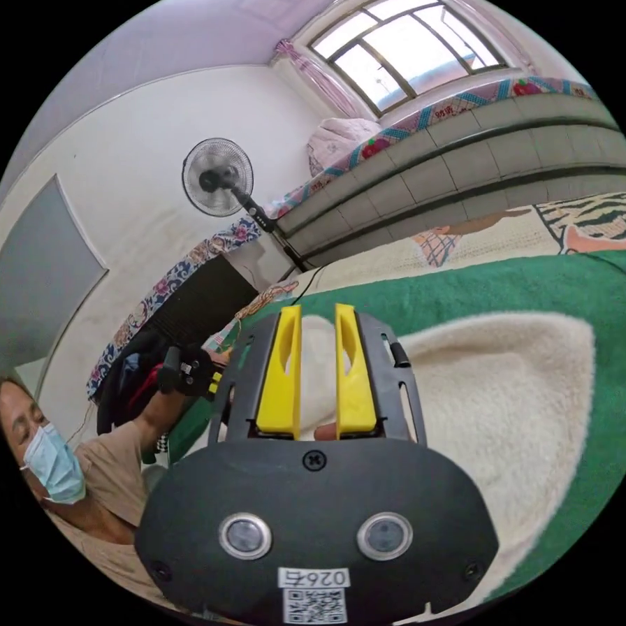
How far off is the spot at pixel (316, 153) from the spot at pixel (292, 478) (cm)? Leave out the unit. 266.1
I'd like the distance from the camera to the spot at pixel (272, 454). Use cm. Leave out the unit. 4.6
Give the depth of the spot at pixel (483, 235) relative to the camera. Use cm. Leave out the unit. 34.0
